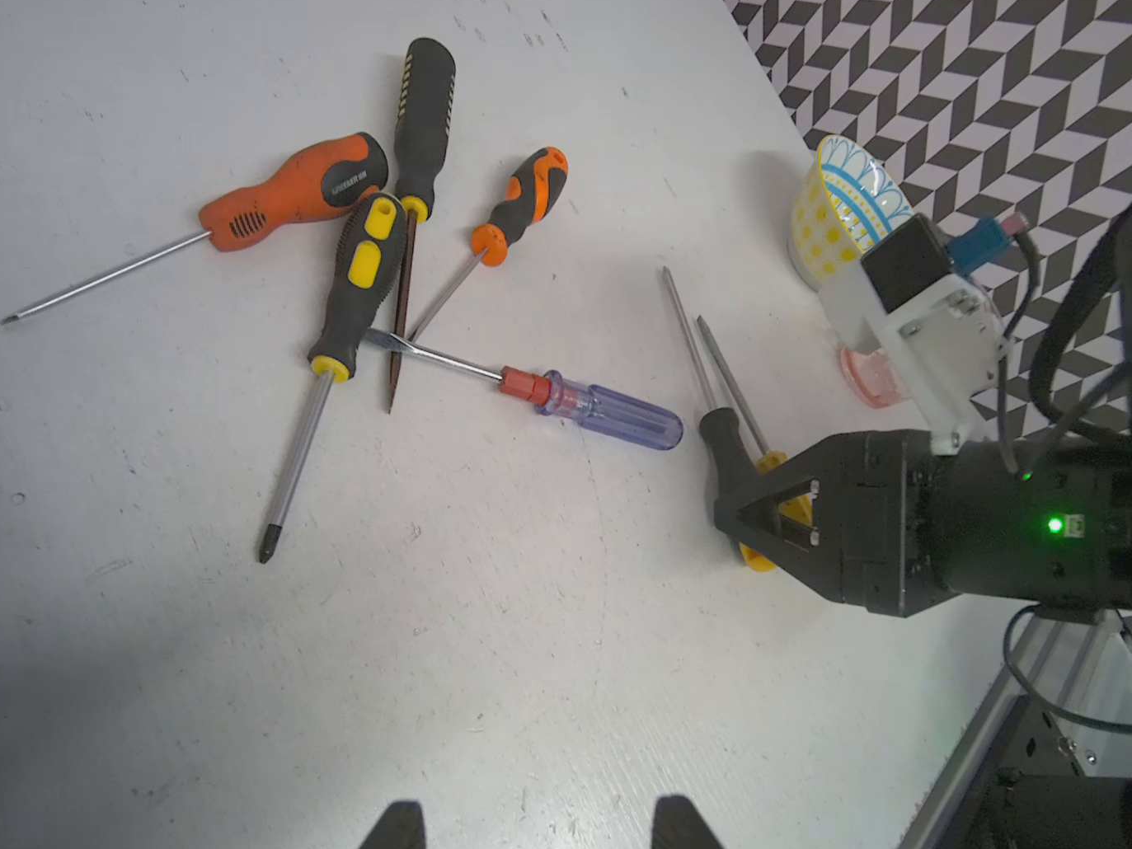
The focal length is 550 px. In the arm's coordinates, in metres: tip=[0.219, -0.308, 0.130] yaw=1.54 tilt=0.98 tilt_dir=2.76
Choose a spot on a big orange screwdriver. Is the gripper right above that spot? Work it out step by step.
Big orange screwdriver: pixel (336, 171)
Spot straight below the gripper: (359, 784)
Error right in the picture ≈ -0.040 m
Error up in the picture ≈ 0.223 m
Picture right, in the arm's axes = (cos(yaw), sin(yaw)) = (cos(1.54), sin(1.54)) = (0.031, 1.000)
Picture up, in the arm's axes = (-sin(yaw), cos(yaw)) = (-1.000, 0.031)
Move = error right × picture right + error up × picture up = -0.040 × (0.031, 1.000) + 0.223 × (-1.000, 0.031) = (-0.224, -0.033) m
New position = tip + move = (0.219, -0.308) + (-0.224, -0.033) = (-0.005, -0.341) m
Length of the move = √((-0.224)² + (-0.033)²) = 0.226 m
Lined up (within 0.02 m)? 0.226 ≥ 0.02, so no
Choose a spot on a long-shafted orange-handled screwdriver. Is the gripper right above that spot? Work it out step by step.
Long-shafted orange-handled screwdriver: pixel (534, 189)
Spot straight below the gripper: (359, 784)
Error right in the picture ≈ 0.057 m
Error up in the picture ≈ 0.263 m
Picture right, in the arm's axes = (cos(yaw), sin(yaw)) = (cos(1.54), sin(1.54)) = (0.031, 1.000)
Picture up, in the arm's axes = (-sin(yaw), cos(yaw)) = (-1.000, 0.031)
Move = error right × picture right + error up × picture up = 0.057 × (0.031, 1.000) + 0.263 × (-1.000, 0.031) = (-0.261, 0.065) m
New position = tip + move = (0.219, -0.308) + (-0.261, 0.065) = (-0.042, -0.243) m
Length of the move = √((-0.261)² + 0.065²) = 0.269 m
Lined up (within 0.02 m)? 0.269 ≥ 0.02, so no
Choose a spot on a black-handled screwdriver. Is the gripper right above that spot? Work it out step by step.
Black-handled screwdriver: pixel (429, 65)
Spot straight below the gripper: (359, 784)
Error right in the picture ≈ -0.005 m, after correcting for the viewing angle (in raw pixels, the point is right of the landing spot)
Error up in the picture ≈ 0.307 m
Picture right, in the arm's axes = (cos(yaw), sin(yaw)) = (cos(1.54), sin(1.54)) = (0.031, 1.000)
Picture up, in the arm's axes = (-sin(yaw), cos(yaw)) = (-1.000, 0.031)
Move = error right × picture right + error up × picture up = -0.005 × (0.031, 1.000) + 0.307 × (-1.000, 0.031) = (-0.307, 0.005) m
New position = tip + move = (0.219, -0.308) + (-0.307, 0.005) = (-0.088, -0.303) m
Length of the move = √((-0.307)² + 0.005²) = 0.307 m
Lined up (within 0.02 m)? 0.307 ≥ 0.02, so no
